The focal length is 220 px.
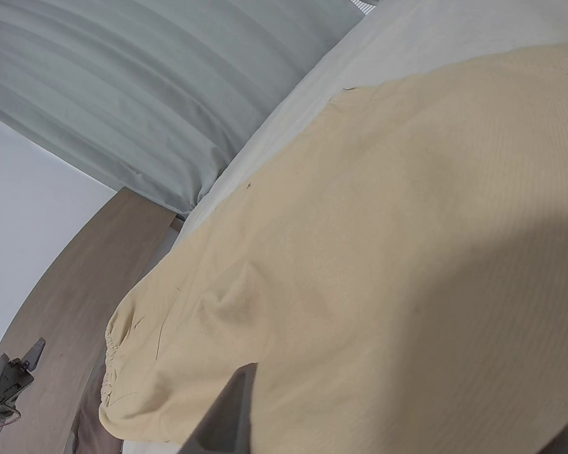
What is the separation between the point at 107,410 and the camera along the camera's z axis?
13.8 cm

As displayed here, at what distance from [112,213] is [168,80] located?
75.7cm

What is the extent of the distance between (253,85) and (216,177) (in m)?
0.51

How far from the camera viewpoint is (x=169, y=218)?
1233 millimetres

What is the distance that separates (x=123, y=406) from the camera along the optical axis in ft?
0.42

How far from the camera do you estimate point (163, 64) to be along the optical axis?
2.606ft

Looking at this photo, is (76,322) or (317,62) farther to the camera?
(317,62)

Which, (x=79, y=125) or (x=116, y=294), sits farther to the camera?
(x=79, y=125)

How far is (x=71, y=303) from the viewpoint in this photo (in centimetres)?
60.7

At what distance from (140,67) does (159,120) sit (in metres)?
0.29

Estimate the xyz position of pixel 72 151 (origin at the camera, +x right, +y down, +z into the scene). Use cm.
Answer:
(-125.5, -51.1, 93.8)

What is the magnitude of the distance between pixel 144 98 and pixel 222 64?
0.42 m

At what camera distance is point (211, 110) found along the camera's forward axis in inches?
38.06

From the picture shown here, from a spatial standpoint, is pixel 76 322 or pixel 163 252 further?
pixel 163 252

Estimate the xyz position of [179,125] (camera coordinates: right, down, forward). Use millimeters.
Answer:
(-505, -522, 973)

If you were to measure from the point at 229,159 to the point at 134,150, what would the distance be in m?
0.56

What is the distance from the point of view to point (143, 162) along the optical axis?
109.8 cm

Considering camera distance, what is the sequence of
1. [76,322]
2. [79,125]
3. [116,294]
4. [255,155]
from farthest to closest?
1. [79,125]
2. [116,294]
3. [76,322]
4. [255,155]

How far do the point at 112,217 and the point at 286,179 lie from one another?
1228 mm

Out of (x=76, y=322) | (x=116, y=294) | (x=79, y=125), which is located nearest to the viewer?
(x=76, y=322)

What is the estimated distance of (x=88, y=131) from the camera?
919 mm

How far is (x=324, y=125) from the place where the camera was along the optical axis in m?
0.18

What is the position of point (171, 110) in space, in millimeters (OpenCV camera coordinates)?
(-527, -582, 925)
